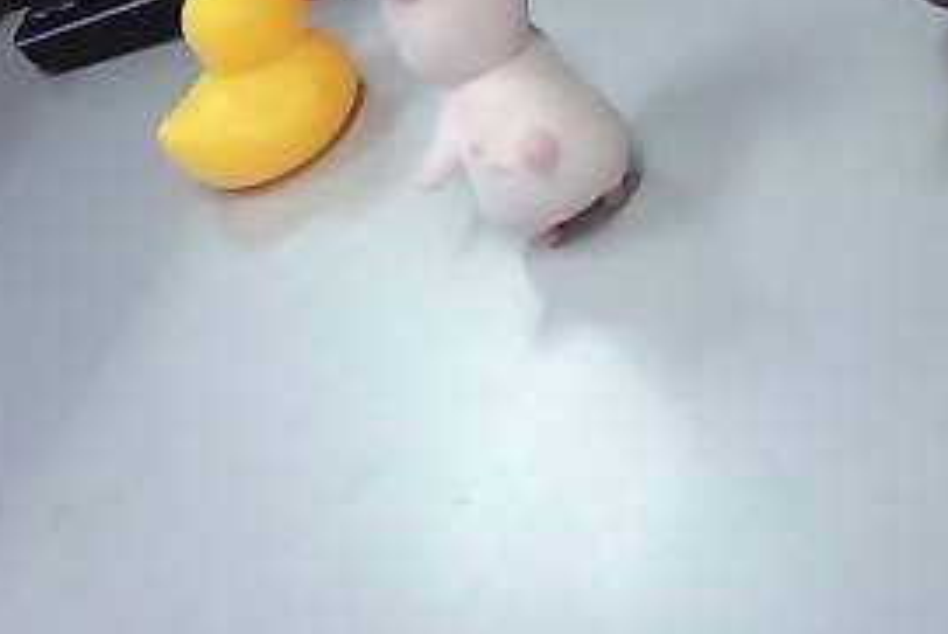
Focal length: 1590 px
Operator: Tell me the width of the duck in the real world.
Robot: 4.5 centimetres
Operator: What's the depth to the duck?
Robot: 37.6 centimetres
Operator: Report the depth value at the pink rabbit.
Robot: 30.7 centimetres
